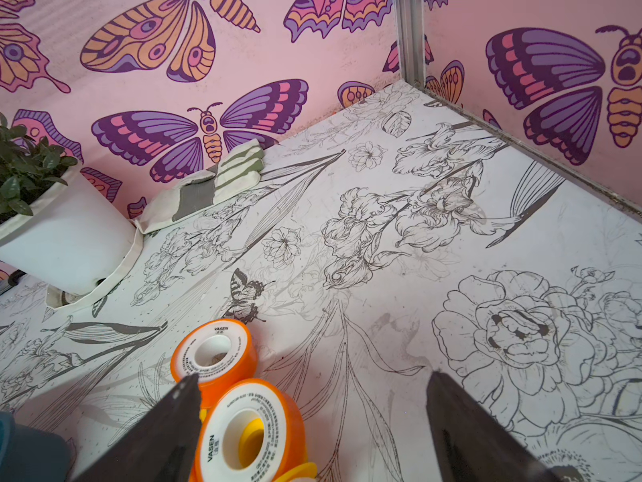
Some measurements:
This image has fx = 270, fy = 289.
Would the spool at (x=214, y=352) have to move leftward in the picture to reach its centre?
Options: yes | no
no
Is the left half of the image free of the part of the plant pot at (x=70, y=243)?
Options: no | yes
no
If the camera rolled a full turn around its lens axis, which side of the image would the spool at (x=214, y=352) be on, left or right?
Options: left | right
left
